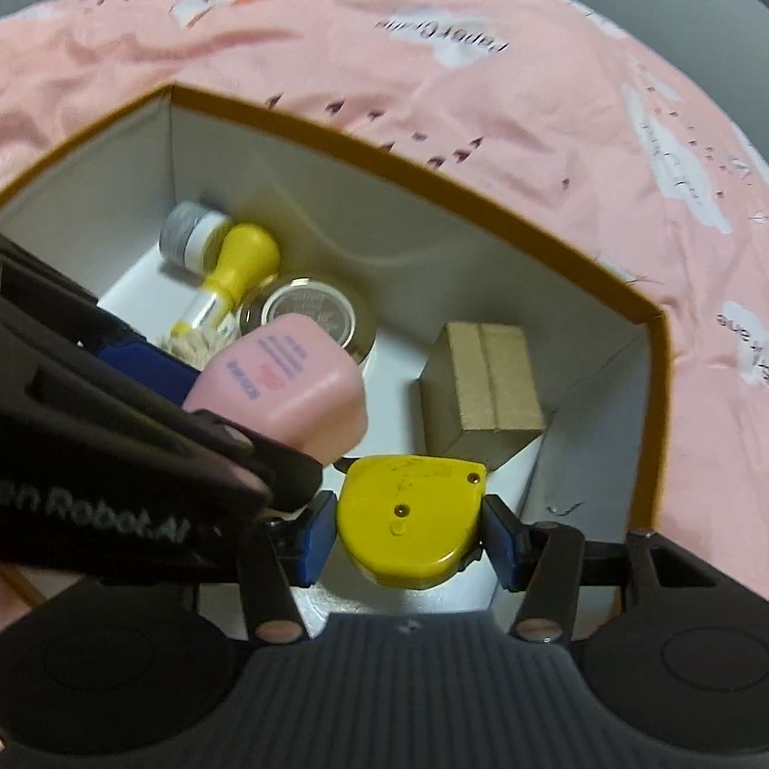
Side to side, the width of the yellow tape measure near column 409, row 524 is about 4.2 centimetres.
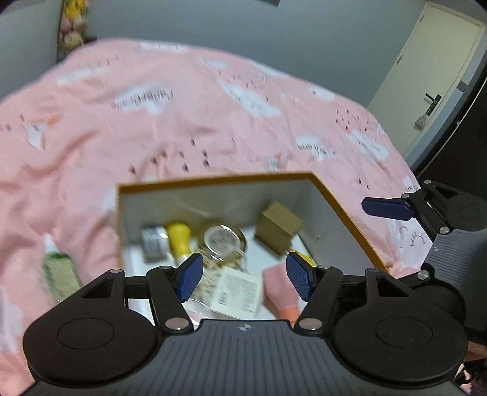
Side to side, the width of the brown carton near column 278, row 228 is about 5.9 centimetres.
